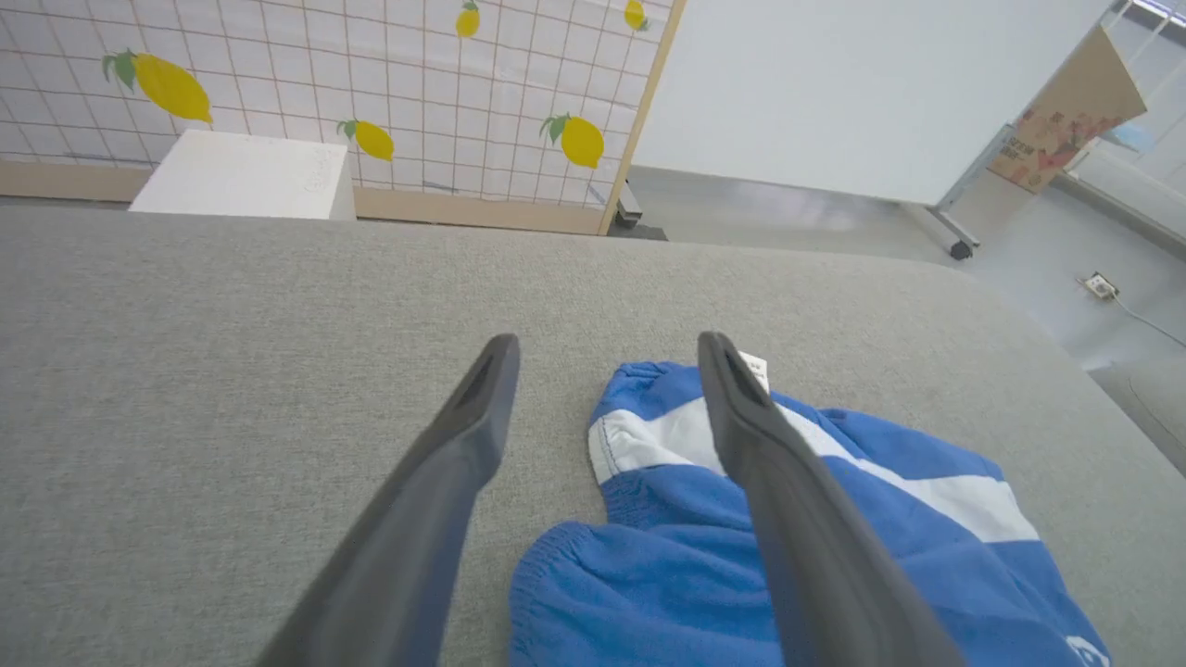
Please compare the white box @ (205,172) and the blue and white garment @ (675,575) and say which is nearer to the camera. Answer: Of the white box @ (205,172) and the blue and white garment @ (675,575), the camera is closer to the blue and white garment.
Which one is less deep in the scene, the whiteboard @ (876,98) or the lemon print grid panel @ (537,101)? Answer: Between the whiteboard @ (876,98) and the lemon print grid panel @ (537,101), the one that comes first in depth is the lemon print grid panel.
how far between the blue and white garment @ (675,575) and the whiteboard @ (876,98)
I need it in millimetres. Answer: The direct distance between the blue and white garment @ (675,575) and the whiteboard @ (876,98) works out to 1258mm.
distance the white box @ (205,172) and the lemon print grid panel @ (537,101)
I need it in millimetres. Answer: As the crow flies, the white box @ (205,172) to the lemon print grid panel @ (537,101) is 477mm.
